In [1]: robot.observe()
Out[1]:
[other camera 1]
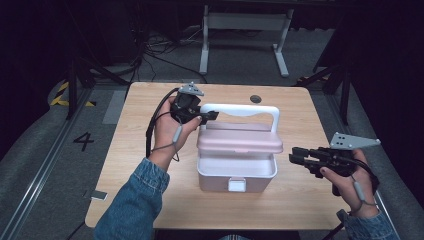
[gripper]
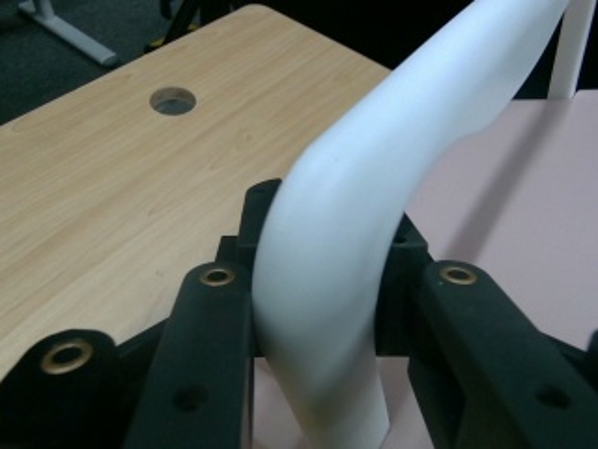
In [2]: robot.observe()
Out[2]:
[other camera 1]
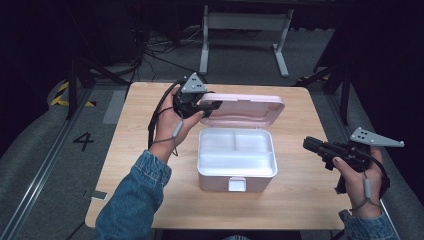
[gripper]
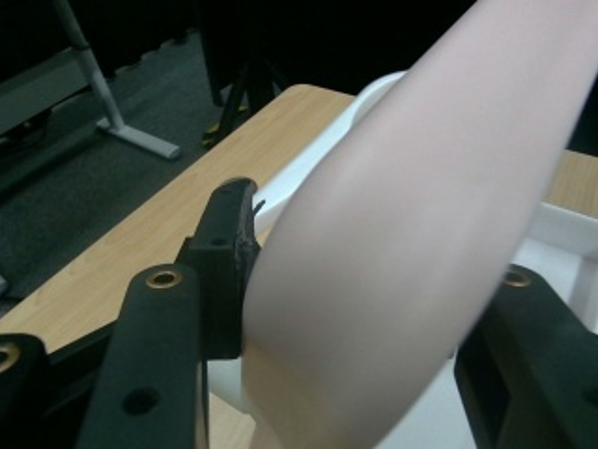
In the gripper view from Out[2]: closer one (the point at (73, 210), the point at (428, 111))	the point at (428, 111)
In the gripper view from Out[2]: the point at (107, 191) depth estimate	151.8 centimetres
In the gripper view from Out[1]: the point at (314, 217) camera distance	7.7 centimetres
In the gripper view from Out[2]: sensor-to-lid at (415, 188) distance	6.3 centimetres
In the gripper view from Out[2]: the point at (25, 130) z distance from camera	178.7 centimetres
